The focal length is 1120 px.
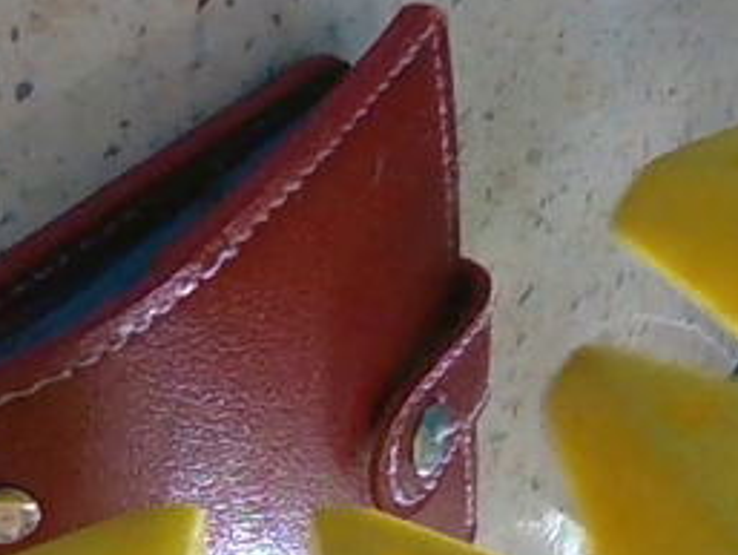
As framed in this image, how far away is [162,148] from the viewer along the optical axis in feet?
0.399

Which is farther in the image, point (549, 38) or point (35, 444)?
point (549, 38)

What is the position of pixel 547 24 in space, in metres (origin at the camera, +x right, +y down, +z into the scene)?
(0.030, -0.044, 0.193)

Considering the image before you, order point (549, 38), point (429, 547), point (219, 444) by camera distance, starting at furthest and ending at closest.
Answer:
point (549, 38) > point (219, 444) > point (429, 547)

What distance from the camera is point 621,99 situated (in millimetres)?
230

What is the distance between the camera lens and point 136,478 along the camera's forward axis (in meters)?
0.108

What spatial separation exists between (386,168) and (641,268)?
0.152 m

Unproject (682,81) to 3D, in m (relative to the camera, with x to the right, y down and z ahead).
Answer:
(0.070, -0.045, 0.259)

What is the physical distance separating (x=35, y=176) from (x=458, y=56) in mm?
82

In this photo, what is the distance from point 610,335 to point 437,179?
5.12 inches

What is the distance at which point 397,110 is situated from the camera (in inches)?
5.17

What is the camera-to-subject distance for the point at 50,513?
10.3 centimetres

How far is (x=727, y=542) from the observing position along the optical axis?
0.118m

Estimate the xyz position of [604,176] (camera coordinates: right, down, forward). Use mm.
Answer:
(48, -21, 234)

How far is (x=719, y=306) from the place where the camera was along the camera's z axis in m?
0.170

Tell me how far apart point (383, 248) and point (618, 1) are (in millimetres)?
106

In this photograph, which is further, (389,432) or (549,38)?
(549,38)

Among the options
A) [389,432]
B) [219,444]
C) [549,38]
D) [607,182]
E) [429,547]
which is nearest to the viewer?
[429,547]

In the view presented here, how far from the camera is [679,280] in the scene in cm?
17.0

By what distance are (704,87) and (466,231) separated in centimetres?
11.1

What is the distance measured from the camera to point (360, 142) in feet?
0.409

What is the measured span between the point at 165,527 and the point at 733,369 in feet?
0.978
